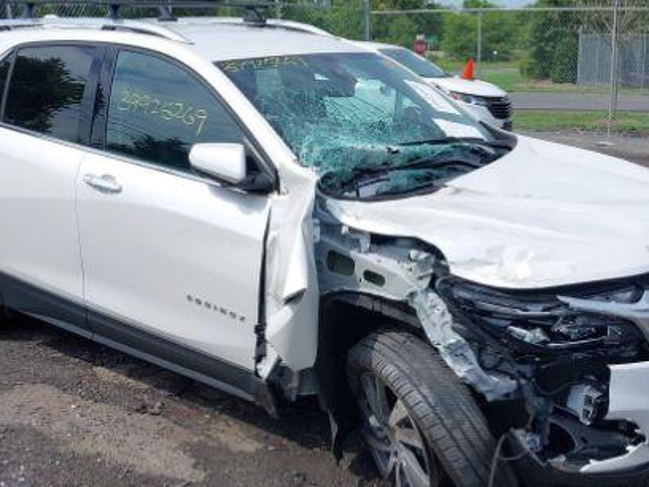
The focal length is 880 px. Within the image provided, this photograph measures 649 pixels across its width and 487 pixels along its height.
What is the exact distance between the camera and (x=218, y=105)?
391 centimetres

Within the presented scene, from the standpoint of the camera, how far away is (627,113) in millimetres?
19737

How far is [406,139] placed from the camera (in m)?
4.17

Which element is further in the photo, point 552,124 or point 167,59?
point 552,124

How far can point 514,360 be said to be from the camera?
10.1 ft

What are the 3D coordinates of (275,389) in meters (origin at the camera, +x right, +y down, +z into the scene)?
(-0.20, 0.61, 3.69)

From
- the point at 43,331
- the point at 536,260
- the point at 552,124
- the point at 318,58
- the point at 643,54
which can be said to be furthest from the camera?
the point at 643,54

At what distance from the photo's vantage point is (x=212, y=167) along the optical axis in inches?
142

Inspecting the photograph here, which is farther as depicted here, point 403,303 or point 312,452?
point 312,452

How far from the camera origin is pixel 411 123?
4.39 m

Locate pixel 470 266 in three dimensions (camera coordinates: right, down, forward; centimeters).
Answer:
(51, 8, 309)

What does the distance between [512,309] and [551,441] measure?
52 cm

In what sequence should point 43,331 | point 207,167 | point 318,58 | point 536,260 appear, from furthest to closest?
point 43,331
point 318,58
point 207,167
point 536,260

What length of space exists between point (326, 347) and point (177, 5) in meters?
2.97

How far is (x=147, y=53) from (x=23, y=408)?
185 cm

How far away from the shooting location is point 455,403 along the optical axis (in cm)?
313

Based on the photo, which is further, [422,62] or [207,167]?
[422,62]

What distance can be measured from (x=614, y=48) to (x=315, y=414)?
12051 millimetres

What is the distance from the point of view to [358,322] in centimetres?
358

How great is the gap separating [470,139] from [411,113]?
34 cm

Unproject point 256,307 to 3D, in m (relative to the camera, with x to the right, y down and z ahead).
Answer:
(-0.28, 0.26, 3.61)

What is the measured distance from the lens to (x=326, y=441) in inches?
160

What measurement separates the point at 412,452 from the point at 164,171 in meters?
1.66
